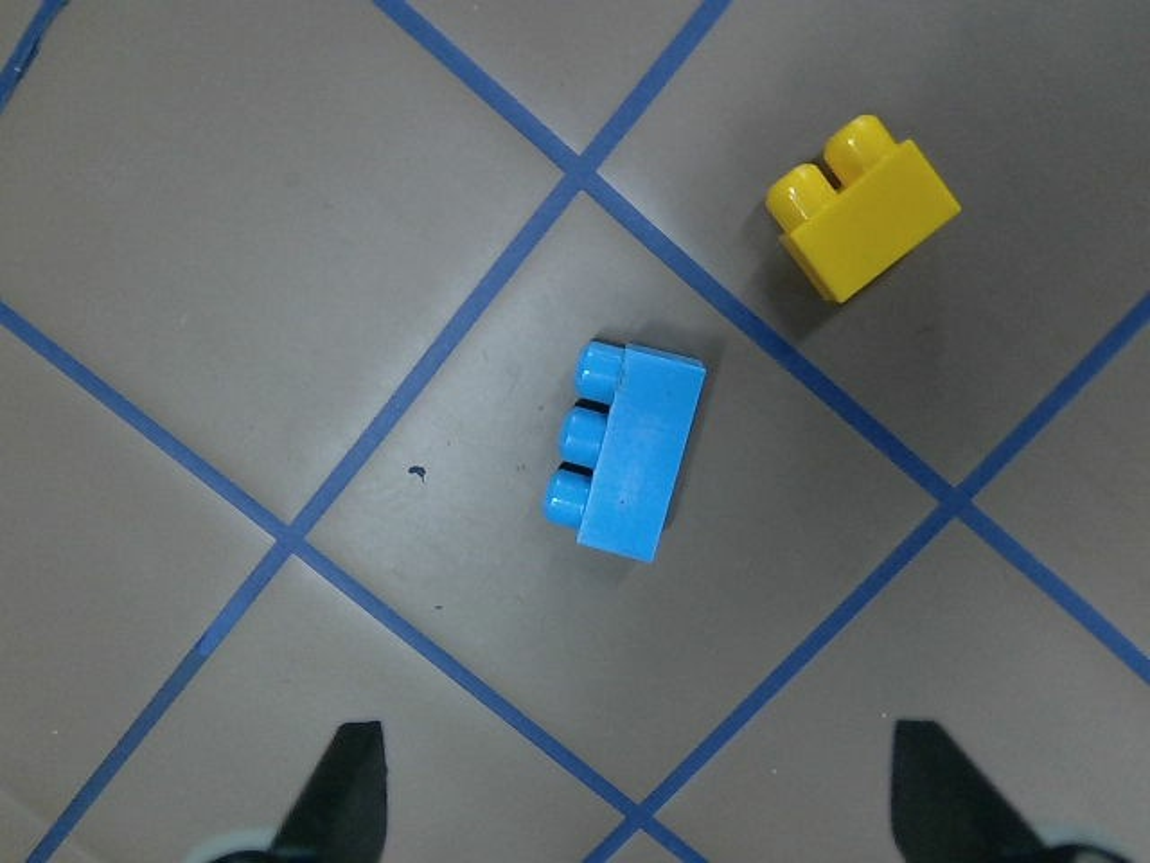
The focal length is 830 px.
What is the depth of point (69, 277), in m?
0.411
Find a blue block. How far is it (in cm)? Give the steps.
Pixel: (629, 441)
Opposite edges: (593, 547), (647, 349)
Size in pixels = √((647 - 593)² + (547 - 349)²) = 205 px
Physical size ≈ 9.6 cm
Distance = focal length · physical size / size in pixels = 830 · 9.6 / 205 = 38.9 cm
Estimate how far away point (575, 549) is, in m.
0.429
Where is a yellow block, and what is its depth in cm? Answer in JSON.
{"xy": [845, 234], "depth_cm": 35.7}
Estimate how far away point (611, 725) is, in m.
0.450
